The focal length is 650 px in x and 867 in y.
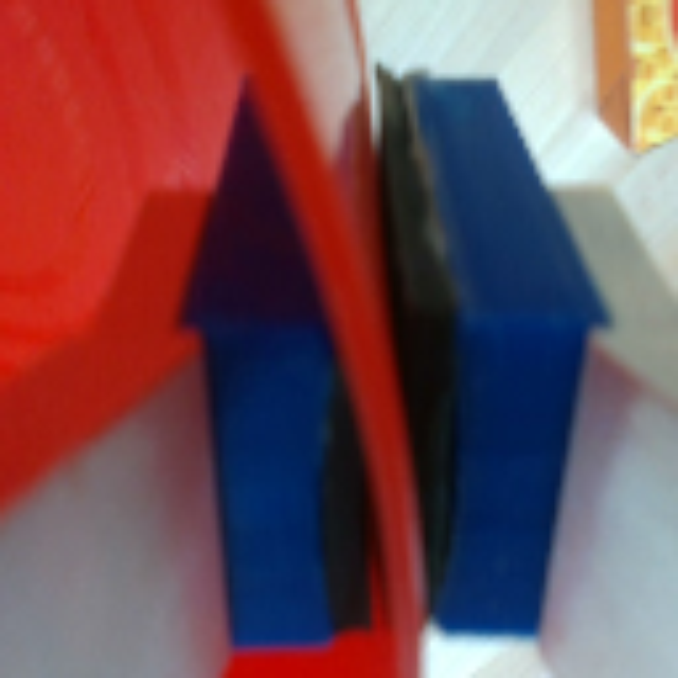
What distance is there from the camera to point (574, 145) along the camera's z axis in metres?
0.295

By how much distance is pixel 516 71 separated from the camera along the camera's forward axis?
281 mm

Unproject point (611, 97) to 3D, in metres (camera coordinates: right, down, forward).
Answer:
(0.116, -0.076, 0.282)

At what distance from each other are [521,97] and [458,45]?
34mm

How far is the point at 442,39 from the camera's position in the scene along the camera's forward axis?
0.897ft

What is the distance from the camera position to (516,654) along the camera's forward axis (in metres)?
0.417

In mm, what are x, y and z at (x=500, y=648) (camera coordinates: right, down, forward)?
(101, 147, 414)

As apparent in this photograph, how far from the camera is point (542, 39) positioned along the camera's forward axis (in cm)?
27.7

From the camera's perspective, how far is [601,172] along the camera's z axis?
0.988ft

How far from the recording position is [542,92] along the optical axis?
28.5 cm

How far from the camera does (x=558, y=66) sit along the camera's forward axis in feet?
0.924

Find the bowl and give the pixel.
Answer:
(119, 214)
